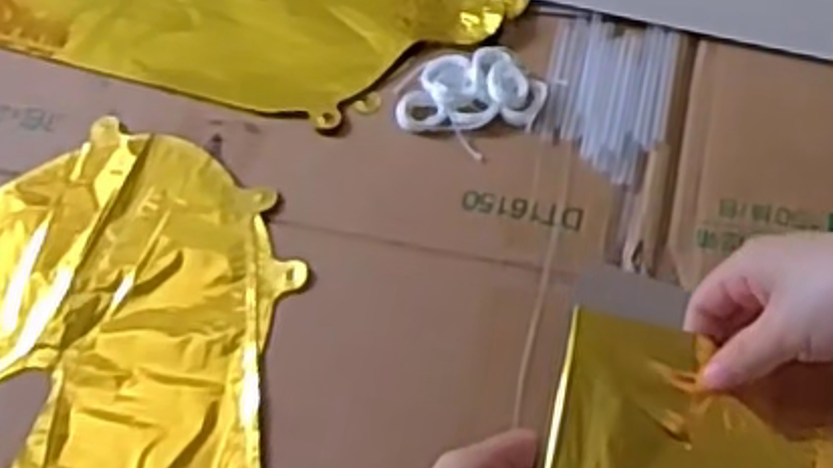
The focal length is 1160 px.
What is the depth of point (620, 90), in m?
0.64
